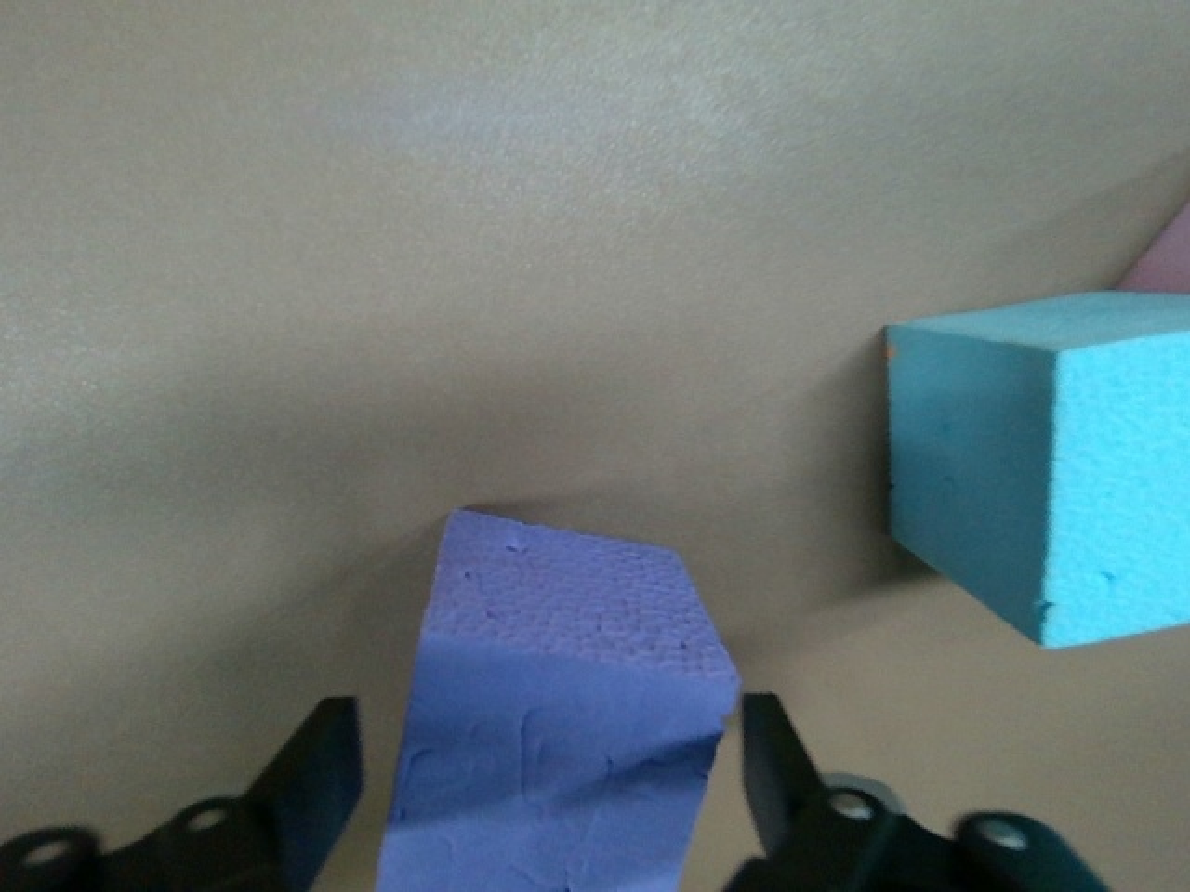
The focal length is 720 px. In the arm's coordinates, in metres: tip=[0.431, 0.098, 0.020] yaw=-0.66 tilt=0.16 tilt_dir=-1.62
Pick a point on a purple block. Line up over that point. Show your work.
Purple block: pixel (577, 682)
Going straight down, the gripper lands at: (551, 711)
Error right in the picture: about 0.005 m
Error up in the picture: about 0.025 m
Picture right, in the arm's axes = (cos(yaw), sin(yaw)) = (cos(-0.66), sin(-0.66)) = (0.790, -0.613)
Picture up, in the arm's axes = (-sin(yaw), cos(yaw)) = (0.613, 0.790)
Move = error right * picture right + error up * picture up = 0.005 * (0.790, -0.613) + 0.025 * (0.613, 0.790) = (0.019, 0.017) m
New position = tip + move = (0.431, 0.098) + (0.019, 0.017) = (0.450, 0.115) m
Length of the move = sqrt(0.019^2 + 0.017^2) = 0.025 m
Lined up already (within 0.02 m)? 0.025 >= 0.02, so no
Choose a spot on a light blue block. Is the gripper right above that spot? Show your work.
Light blue block: pixel (1038, 417)
Going straight down, the gripper lands at: (551, 711)
Error right in the picture: about 0.091 m
Error up in the picture: about 0.071 m
Picture right, in the arm's axes = (cos(yaw), sin(yaw)) = (cos(-0.66), sin(-0.66)) = (0.790, -0.613)
Picture up, in the arm's axes = (-sin(yaw), cos(yaw)) = (0.613, 0.790)
Move = error right * picture right + error up * picture up = 0.091 * (0.790, -0.613) + 0.071 * (0.613, 0.790) = (0.115, 0.000) m
New position = tip + move = (0.431, 0.098) + (0.115, 0.000) = (0.546, 0.098) m
Length of the move = sqrt(0.115^2 + 0.000^2) = 0.115 m
Lined up (within 0.02 m)? 0.115 >= 0.02, so no
